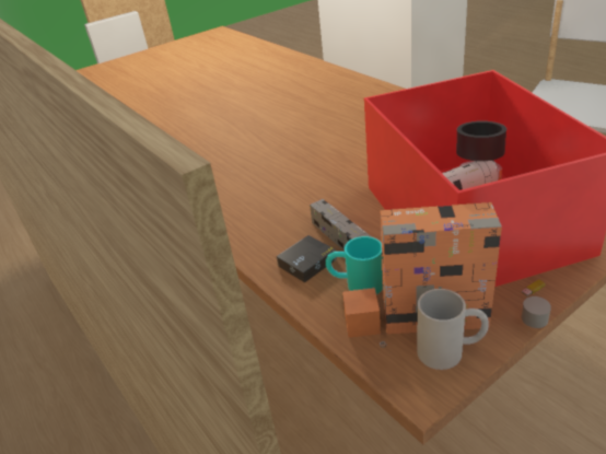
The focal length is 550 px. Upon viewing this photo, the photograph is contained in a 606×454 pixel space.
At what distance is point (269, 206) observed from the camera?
1253 mm

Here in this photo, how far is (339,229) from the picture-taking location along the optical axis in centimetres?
107.0

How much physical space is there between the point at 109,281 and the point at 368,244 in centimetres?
43.5

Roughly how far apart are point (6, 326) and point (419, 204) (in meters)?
1.973

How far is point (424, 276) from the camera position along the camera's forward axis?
2.711 ft

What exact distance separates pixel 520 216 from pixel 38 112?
0.711m

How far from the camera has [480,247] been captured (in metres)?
0.791

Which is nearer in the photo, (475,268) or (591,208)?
(475,268)

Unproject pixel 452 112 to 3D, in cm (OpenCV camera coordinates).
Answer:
(33.1, -25.4, 121.0)

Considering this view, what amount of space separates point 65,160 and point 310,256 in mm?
495

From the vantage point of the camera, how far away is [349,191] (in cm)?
126.3

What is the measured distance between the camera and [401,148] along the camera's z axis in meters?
0.999

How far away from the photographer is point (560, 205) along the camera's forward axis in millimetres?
894

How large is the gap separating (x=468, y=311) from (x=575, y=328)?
1.357 metres

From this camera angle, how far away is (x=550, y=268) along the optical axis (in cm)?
97.6

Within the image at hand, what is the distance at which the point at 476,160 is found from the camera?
103.6 centimetres

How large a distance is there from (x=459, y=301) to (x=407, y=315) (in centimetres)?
9.8

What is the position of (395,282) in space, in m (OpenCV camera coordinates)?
(0.141, 0.085, 0.836)

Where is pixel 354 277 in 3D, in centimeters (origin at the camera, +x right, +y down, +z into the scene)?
(9.1, 8.7, 96.0)
